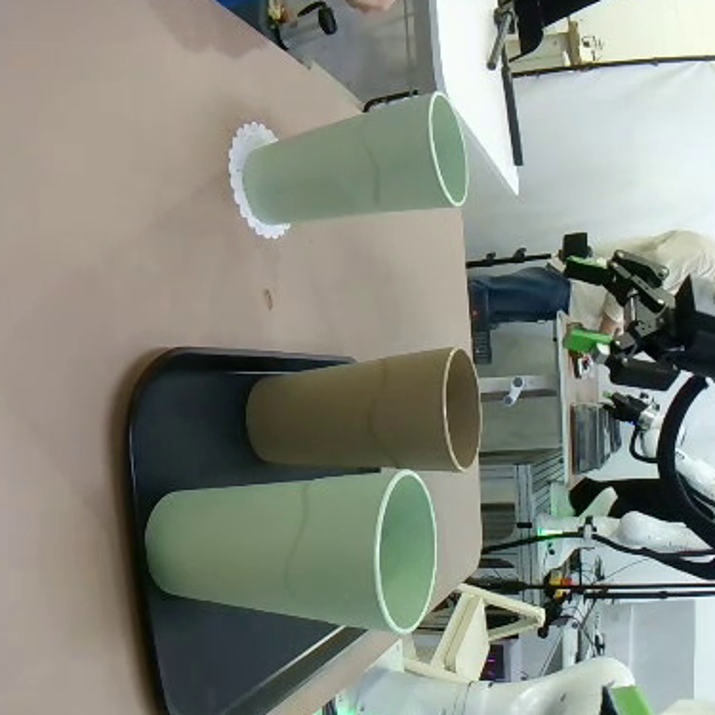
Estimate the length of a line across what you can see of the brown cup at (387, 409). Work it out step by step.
Physical size ≈ 16.7 cm
Edge pixels: (246, 409), (481, 409)
Size in the image = 481 - 246 = 235 px
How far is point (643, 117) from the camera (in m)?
2.53
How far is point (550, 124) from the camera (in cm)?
266.5
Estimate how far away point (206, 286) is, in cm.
44.9
